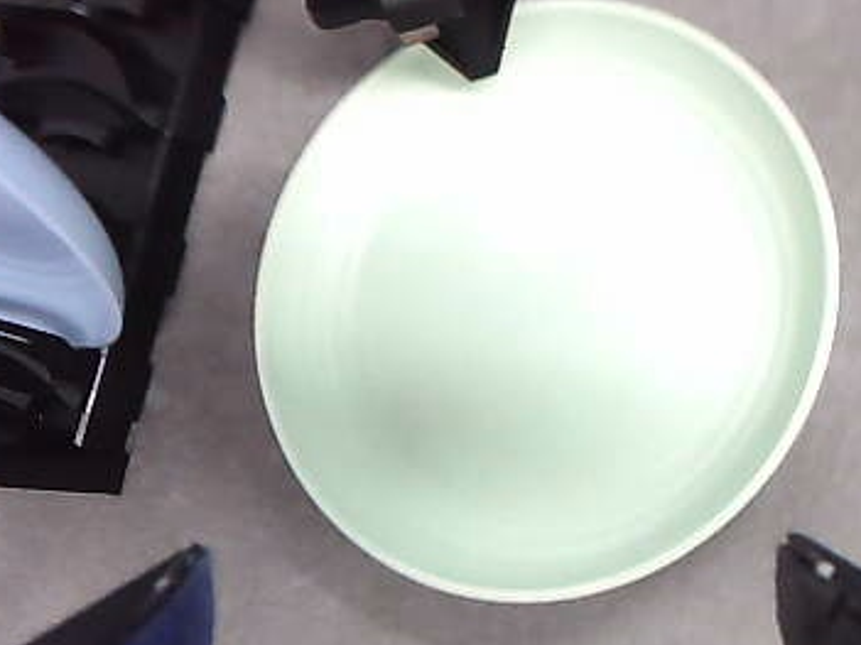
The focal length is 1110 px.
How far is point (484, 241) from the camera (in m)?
0.40
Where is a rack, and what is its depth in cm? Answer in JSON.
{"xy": [148, 133], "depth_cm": 43.7}
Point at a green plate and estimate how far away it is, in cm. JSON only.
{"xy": [545, 295], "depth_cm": 38.4}
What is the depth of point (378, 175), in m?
0.41
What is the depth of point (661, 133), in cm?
37.2
